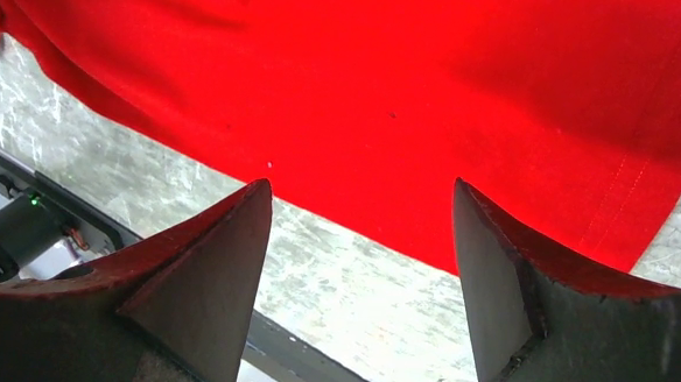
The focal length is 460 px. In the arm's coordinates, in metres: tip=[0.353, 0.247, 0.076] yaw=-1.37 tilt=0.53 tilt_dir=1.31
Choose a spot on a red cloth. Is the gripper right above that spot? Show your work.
Red cloth: pixel (360, 30)
Where the gripper would land: (430, 101)
Offset right in the image ≈ -0.031 m
Offset up in the image ≈ 0.026 m
Image right, in the arm's axes = (cos(yaw), sin(yaw)) = (cos(-1.37), sin(-1.37)) = (0.199, -0.980)
Image up, in the arm's axes = (-sin(yaw), cos(yaw)) = (0.980, 0.199)
Move = offset right * image right + offset up * image up = -0.031 * (0.199, -0.980) + 0.026 * (0.980, 0.199) = (0.019, 0.036) m
Target = tip + move = (0.353, 0.247) + (0.019, 0.036) = (0.372, 0.283) m
Distance to move = sqrt(0.019^2 + 0.036^2) = 0.041 m
Lined up (within 0.02 m)? 0.041 >= 0.02, so no
